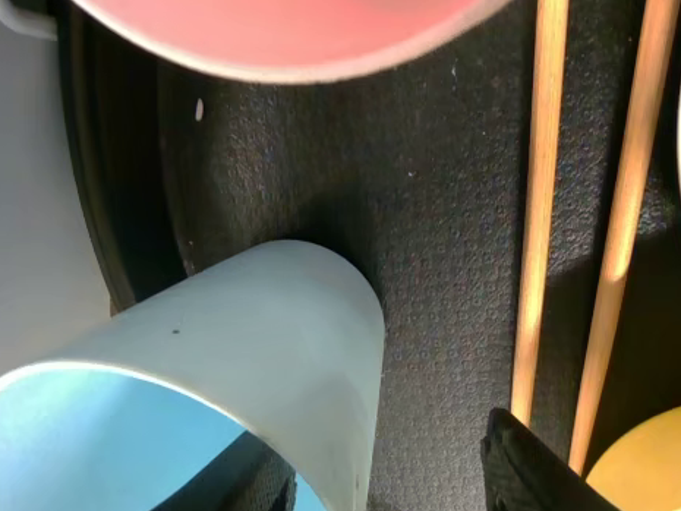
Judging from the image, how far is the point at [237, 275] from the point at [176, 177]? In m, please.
0.064
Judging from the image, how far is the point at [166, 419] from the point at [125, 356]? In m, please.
0.060
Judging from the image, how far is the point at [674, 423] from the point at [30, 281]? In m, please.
0.195
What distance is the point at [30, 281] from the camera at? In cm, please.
14.9
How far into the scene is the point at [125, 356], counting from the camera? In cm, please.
7.6
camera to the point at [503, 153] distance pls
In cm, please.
12.6
